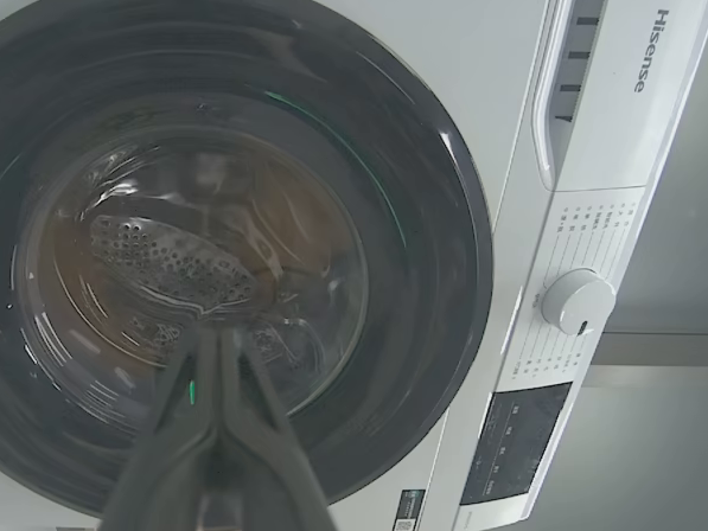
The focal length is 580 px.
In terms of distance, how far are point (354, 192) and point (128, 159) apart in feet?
0.543

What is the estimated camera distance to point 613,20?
42.3 cm

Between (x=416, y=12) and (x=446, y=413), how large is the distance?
34.0 centimetres

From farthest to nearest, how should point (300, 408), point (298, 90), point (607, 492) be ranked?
1. point (607, 492)
2. point (300, 408)
3. point (298, 90)

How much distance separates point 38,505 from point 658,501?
175.6 centimetres

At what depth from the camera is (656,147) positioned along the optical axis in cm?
47.1

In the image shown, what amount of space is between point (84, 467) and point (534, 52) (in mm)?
473

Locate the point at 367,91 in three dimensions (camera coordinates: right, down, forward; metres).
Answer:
(0.006, -0.105, 0.367)

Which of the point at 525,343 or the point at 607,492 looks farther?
the point at 607,492

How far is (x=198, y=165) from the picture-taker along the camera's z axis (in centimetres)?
41.9

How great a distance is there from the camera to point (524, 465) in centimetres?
61.6

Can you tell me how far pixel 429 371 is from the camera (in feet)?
1.566

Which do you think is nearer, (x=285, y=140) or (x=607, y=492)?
(x=285, y=140)

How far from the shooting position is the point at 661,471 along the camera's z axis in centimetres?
174.7

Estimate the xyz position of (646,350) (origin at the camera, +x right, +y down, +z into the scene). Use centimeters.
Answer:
(71.4, 21.4, 162.2)

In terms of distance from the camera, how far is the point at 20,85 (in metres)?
0.329

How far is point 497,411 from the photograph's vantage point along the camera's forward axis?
56.2 cm
